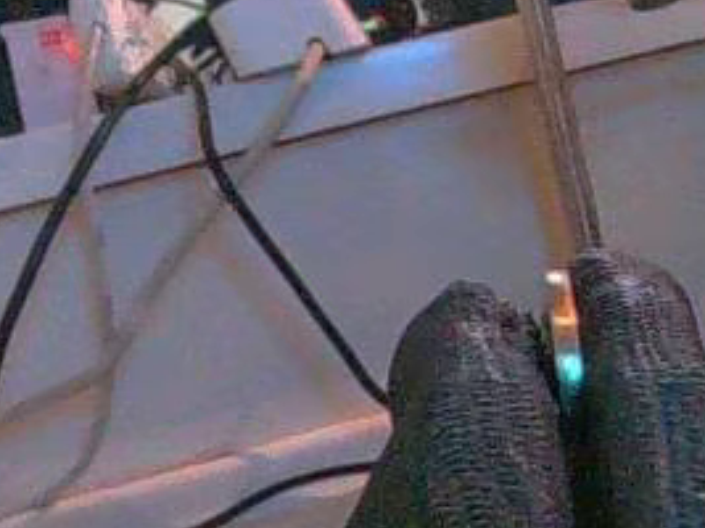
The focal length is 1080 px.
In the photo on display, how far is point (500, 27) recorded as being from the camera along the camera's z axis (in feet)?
1.768

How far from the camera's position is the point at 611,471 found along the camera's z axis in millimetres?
70

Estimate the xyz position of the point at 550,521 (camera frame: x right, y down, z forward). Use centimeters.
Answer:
(1.2, 1.6, 6.6)

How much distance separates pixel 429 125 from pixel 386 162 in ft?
0.096

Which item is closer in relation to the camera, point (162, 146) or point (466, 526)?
point (466, 526)

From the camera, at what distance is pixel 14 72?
0.590 metres

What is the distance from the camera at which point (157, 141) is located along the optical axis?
53.4 centimetres

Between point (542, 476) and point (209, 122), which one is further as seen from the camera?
point (209, 122)

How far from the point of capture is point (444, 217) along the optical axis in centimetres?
55.5

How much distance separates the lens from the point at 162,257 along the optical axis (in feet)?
1.803

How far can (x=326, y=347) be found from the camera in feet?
1.855

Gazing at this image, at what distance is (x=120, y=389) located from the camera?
56.3 cm

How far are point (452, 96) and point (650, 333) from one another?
0.471 m

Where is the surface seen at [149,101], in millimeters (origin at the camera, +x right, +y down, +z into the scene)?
(-100, -81, 538)

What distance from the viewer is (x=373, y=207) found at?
0.552 metres

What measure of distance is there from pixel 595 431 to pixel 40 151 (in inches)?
19.34

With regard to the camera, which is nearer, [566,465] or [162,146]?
[566,465]

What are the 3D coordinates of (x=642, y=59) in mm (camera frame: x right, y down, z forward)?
(157, -110, 556)

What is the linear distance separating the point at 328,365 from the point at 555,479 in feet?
1.639

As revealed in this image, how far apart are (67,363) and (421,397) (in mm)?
503
